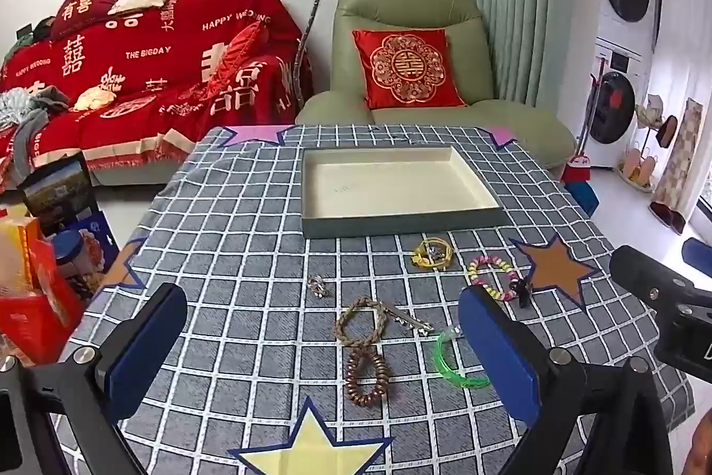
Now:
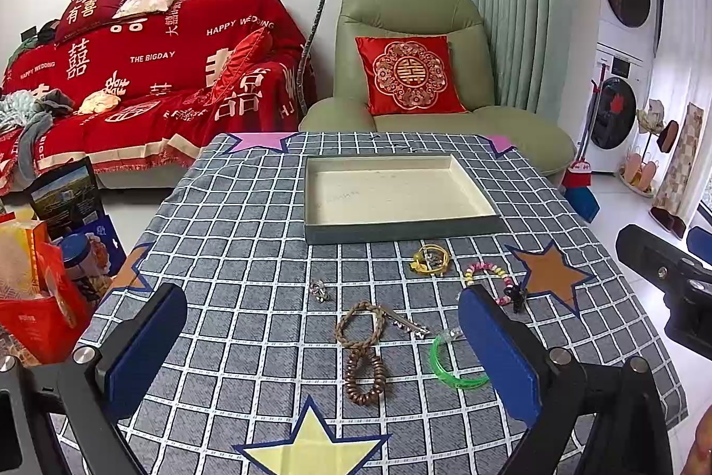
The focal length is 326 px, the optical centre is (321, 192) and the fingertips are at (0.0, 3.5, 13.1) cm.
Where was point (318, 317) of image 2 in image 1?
[316, 314]
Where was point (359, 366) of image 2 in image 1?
[360, 365]
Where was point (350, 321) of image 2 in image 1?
[350, 318]
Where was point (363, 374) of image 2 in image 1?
[365, 374]
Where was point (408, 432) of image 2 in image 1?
[412, 434]
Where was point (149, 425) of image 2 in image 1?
[141, 428]
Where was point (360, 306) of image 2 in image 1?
[361, 302]
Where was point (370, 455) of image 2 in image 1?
[372, 459]
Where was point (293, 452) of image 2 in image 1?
[291, 456]
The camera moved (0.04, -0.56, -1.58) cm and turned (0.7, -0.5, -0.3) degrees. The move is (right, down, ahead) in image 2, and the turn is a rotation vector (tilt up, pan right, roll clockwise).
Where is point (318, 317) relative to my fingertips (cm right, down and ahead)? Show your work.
Match in image 1: (316, 314)
Lens distortion: small
With the camera's turn undone = (316, 314) rotated by (-0.7, 0.5, 0.3) degrees = (318, 319)
Disparity in y = 319 − 317 = 2 px, too small to triangulate
Depth ≈ 34.1 cm
Right of the camera ≈ -0.3 cm
Down from the camera ≈ 13.8 cm
From the fingertips = (right, down, depth) − fingertips = (-0.3, 13.8, 34.1) − (0.0, 3.5, 13.1) = (-0.3, 10.3, 21.0) cm
If I closed now, would that point be between the fingertips? no
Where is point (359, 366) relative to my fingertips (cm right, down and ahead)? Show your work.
Match in image 1: (360, 365)
Lens distortion: too large to triangulate
Depth ≈ 28.7 cm
Right of the camera ≈ 3.7 cm
Down from the camera ≈ 17.1 cm
From the fingertips = (right, down, depth) − fingertips = (3.7, 17.1, 28.7) − (0.0, 3.5, 13.1) = (3.7, 13.6, 15.6) cm
If I closed now, would that point be between the fingertips? no
